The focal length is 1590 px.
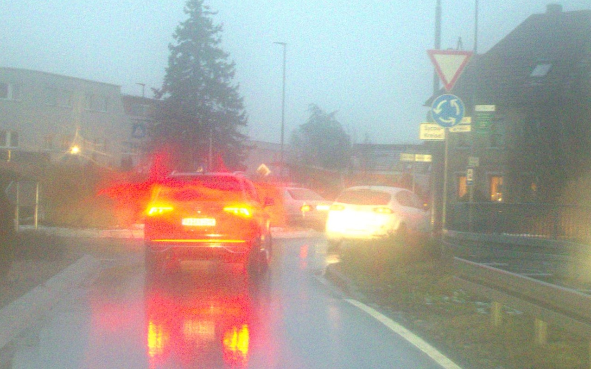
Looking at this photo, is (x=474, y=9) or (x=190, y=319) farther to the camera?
(x=474, y=9)

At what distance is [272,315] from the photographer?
24.2 m

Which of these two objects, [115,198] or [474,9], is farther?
[115,198]

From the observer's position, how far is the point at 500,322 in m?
16.7

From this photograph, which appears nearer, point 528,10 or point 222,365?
point 222,365

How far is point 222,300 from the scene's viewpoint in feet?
80.1

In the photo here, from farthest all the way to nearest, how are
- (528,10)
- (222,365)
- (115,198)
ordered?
(115,198)
(528,10)
(222,365)

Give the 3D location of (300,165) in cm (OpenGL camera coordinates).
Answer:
(24, 94, -7696)

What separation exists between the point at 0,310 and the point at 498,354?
5.66m

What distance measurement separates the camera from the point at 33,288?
20.0 metres

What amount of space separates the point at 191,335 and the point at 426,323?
25.8 ft

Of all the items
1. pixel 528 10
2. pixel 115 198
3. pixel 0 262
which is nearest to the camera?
pixel 0 262

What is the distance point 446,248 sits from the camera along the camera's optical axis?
2762 cm

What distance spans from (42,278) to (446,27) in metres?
9.67

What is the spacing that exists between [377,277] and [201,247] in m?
3.10

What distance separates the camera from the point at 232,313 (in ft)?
80.0

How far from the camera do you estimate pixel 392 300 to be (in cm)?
2044

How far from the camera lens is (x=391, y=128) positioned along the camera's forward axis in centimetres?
2778

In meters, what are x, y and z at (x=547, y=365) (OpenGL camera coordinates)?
(2.14, -1.53, -13.43)

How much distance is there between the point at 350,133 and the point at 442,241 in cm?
248

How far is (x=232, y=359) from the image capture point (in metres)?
24.4

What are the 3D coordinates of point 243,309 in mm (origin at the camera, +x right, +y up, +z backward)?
(-795, -1903, -24352)

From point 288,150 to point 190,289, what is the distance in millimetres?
52733
